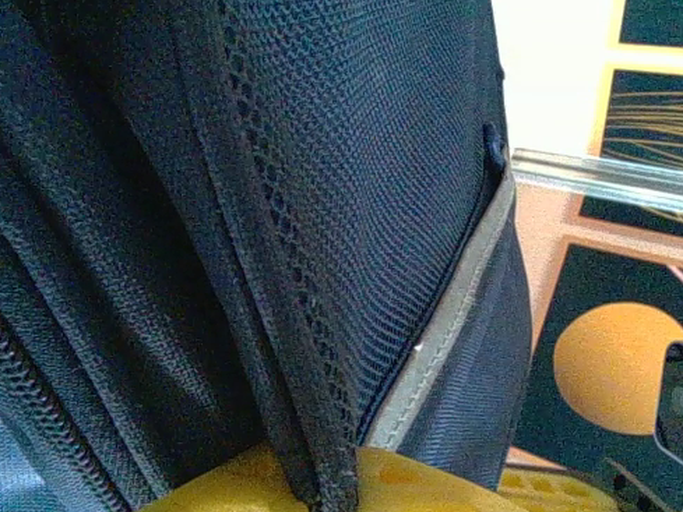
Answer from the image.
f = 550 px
the spot at column 300, row 267 camera depth ... 8.6 cm
the spot at column 264, row 363 camera depth ... 8.1 cm
the spot at column 294, row 41 camera depth ... 9.6 cm
the spot at column 208, row 41 camera depth ... 7.8 cm
